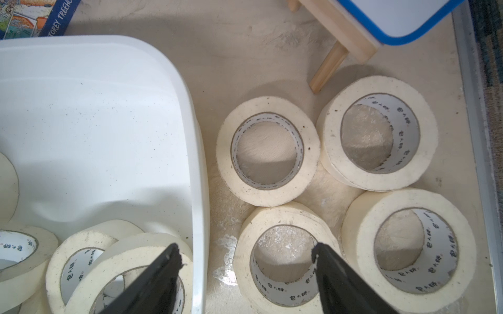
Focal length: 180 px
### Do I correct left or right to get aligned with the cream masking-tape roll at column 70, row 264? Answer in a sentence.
To center on the cream masking-tape roll at column 70, row 264, the arm must translate left.

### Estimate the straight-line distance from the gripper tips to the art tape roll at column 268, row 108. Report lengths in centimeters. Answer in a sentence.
The gap from the gripper tips to the art tape roll at column 268, row 108 is around 14.5 cm.

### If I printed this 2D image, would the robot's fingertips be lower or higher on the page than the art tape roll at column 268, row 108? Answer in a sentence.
The robot's fingertips are lower in the 2D image.

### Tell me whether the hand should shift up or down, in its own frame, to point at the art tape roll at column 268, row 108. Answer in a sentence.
In gripper coordinates, pointing straight at the art tape roll at column 268, row 108 requires the gripper to move up.

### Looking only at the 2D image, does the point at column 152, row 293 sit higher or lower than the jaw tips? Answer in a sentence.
In the 2D image, the point at column 152, row 293 appears lower than the jaw tips.

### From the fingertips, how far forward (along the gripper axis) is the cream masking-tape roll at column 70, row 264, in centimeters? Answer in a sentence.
To be level with the cream masking-tape roll at column 70, row 264, the gripper must still advance 7.2 cm.

